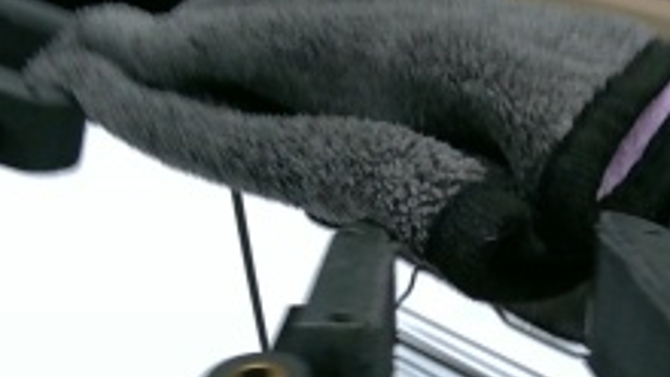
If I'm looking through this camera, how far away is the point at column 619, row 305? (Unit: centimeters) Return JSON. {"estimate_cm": 8}
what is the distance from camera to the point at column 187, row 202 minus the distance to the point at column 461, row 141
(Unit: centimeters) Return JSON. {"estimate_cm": 46}
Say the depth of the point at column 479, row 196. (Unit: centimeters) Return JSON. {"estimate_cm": 12}
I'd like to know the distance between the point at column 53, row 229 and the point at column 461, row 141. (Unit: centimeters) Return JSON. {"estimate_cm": 51}
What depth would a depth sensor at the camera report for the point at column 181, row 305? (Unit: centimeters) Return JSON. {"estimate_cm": 49}
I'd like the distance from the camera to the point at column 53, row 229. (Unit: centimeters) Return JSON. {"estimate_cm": 57}
